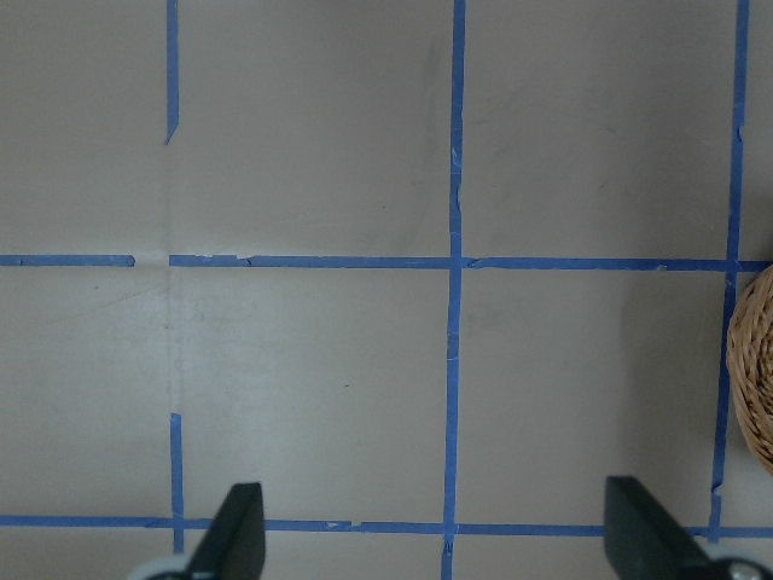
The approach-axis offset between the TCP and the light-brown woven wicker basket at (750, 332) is 25.3 centimetres.
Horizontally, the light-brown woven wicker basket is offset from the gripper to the right.
